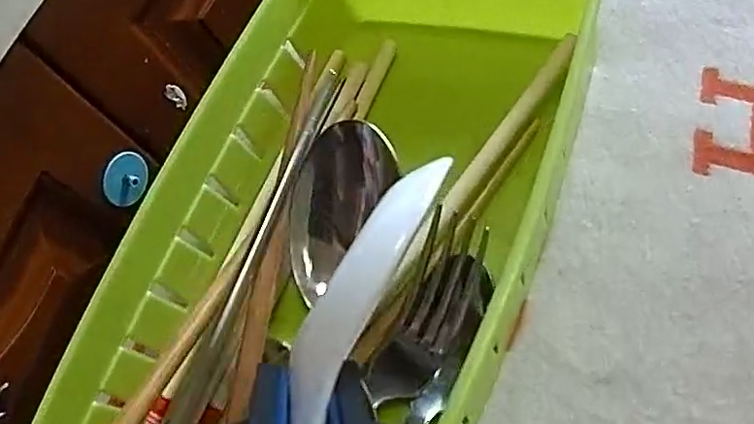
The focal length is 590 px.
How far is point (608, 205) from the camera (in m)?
0.167
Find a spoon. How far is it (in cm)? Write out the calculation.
Location: (352, 166)
Edge pixels: (290, 262), (377, 129)
Span in the image = √((377 - 290)² + (262 - 129)²) = 159 px
Physical span ≈ 4.9 cm
Depth = focal length · physical span / span in the image = 590 · 4.9 / 159 = 18.2 cm
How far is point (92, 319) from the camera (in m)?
0.175
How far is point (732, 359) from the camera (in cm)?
13.0
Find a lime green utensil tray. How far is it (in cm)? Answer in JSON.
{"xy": [476, 4], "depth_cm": 20.6}
